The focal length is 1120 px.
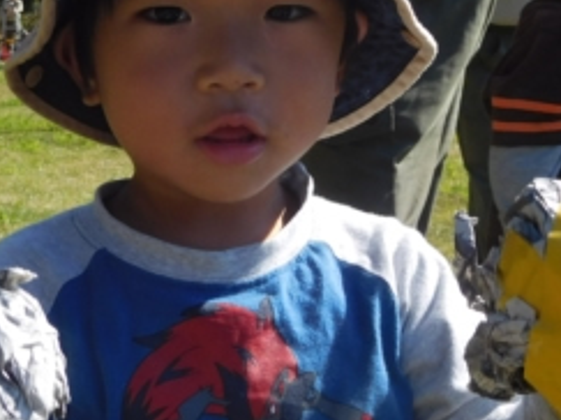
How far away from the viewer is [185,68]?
1196 mm

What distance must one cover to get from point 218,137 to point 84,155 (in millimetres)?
7536

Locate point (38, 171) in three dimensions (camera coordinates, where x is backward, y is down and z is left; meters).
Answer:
(-7.69, -0.26, 1.68)

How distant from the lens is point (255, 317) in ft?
4.26

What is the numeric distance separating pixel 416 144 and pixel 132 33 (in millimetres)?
1191

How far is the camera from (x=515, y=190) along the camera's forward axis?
230 cm

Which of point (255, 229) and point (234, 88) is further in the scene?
point (255, 229)

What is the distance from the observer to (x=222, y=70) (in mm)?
1175

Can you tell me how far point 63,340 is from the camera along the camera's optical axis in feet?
4.14

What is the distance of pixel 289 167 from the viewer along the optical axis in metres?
1.37

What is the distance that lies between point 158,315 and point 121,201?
207mm

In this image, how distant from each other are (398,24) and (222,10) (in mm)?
353

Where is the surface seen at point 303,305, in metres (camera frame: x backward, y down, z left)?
(-1.33, 0.11, -0.03)

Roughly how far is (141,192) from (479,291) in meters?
0.48

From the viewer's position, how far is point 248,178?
1.23 metres

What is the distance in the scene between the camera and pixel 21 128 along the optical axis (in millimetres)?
9957

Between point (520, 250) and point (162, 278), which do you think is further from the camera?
point (162, 278)

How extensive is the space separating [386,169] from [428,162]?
0.19 m

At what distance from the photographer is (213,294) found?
4.27 feet

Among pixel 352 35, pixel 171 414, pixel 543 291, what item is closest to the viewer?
pixel 543 291

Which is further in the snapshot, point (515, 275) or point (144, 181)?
point (144, 181)

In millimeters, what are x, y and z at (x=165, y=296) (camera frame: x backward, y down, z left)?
(-1296, 100, 133)

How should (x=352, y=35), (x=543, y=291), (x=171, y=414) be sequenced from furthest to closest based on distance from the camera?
(x=352, y=35) > (x=171, y=414) > (x=543, y=291)
